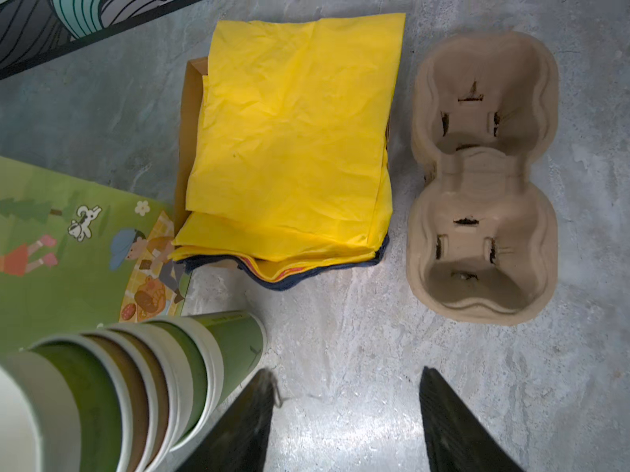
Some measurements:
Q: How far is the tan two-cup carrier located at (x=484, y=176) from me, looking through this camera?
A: roughly 19.0 centimeters
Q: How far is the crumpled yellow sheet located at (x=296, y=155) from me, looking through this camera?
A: roughly 26.7 centimeters
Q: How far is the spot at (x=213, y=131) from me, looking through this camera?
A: roughly 29.3 centimeters
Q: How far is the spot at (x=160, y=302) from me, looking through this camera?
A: roughly 31.0 centimeters
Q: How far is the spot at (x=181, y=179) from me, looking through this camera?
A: roughly 29.3 centimeters
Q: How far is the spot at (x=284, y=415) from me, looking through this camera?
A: roughly 29.3 centimeters
